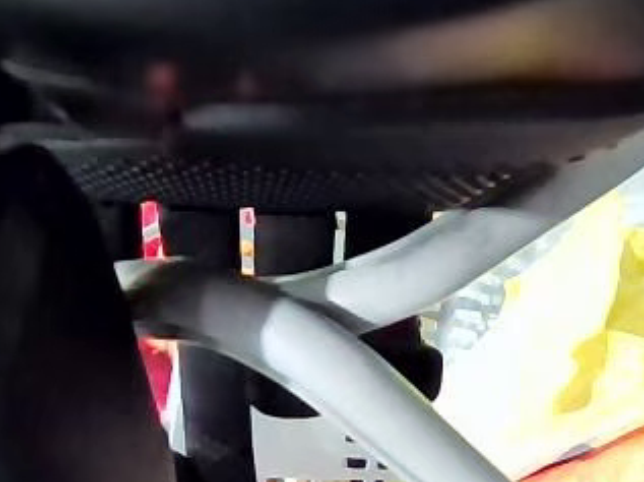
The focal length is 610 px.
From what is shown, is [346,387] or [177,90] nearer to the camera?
[177,90]

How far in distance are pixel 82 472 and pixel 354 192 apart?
47 millimetres

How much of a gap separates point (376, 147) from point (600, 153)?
0.127ft

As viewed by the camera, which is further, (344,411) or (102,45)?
(344,411)

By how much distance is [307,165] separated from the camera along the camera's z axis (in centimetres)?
7.2

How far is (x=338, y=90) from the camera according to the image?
0.058 meters

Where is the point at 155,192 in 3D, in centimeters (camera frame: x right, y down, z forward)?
(-2.2, -0.6, 8.1)

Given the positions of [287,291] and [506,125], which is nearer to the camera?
[506,125]

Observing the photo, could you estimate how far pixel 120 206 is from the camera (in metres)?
0.092

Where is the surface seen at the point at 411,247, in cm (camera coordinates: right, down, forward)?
(1.3, 0.1, 9.1)

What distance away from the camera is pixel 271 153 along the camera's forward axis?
0.069 m

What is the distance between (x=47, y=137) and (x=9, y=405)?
3.1cm

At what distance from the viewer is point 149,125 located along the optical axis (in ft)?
0.211

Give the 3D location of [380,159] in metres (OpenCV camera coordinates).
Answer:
(0.006, -0.009, 0.070)

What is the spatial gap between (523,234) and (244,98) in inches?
1.97

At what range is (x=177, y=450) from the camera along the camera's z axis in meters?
0.109

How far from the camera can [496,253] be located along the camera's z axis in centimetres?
9.2

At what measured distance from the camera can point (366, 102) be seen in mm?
59

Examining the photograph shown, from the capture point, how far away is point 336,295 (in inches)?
3.57

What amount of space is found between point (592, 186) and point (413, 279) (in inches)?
1.18

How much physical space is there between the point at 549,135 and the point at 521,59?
12mm
